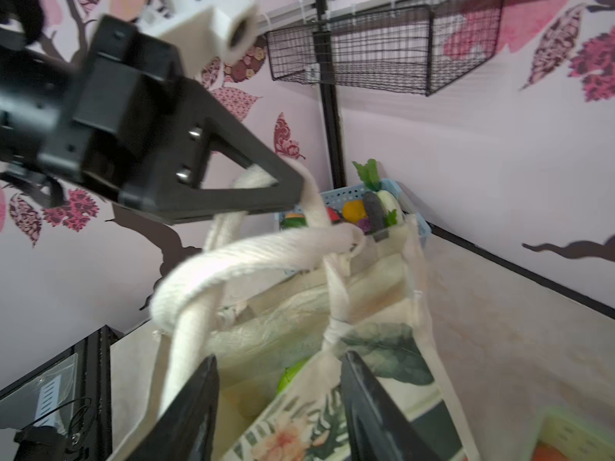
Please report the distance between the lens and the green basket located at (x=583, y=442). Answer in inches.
around 10 in
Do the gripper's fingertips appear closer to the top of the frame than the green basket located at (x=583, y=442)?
yes
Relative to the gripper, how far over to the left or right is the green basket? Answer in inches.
11 in to the right
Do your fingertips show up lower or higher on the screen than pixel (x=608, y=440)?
higher
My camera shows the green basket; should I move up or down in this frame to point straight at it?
down
